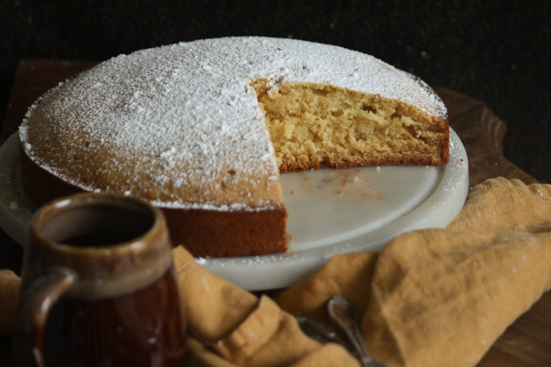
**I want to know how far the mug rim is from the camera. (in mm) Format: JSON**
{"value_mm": 490}

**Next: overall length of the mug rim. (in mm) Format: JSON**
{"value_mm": 73}

